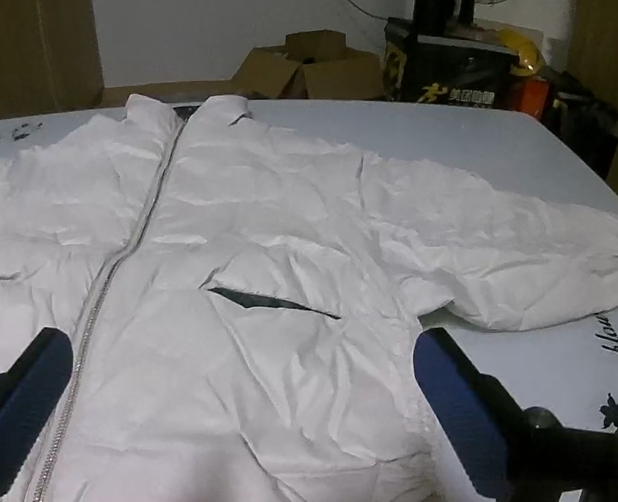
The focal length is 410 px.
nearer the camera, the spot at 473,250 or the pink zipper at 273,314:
no pink zipper in this image
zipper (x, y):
88,322
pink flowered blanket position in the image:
not in view
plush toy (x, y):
plush toy not visible
